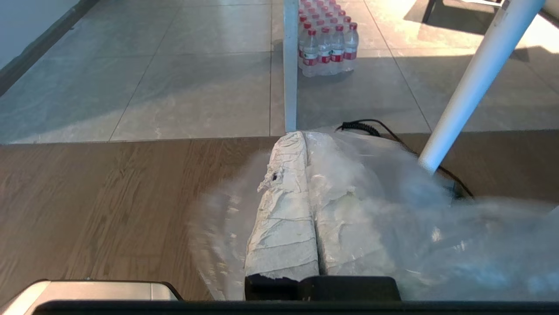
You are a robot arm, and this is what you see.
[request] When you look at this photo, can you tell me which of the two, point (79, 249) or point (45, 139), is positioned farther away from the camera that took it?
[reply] point (45, 139)
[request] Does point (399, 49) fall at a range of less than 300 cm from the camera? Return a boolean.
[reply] true
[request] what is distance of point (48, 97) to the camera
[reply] 122.8 cm
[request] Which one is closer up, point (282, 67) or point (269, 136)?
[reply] point (269, 136)
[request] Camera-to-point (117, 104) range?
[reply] 118.8 cm
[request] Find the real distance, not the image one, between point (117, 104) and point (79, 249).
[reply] 64.7 cm
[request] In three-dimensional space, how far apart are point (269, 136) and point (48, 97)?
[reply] 101.8 cm
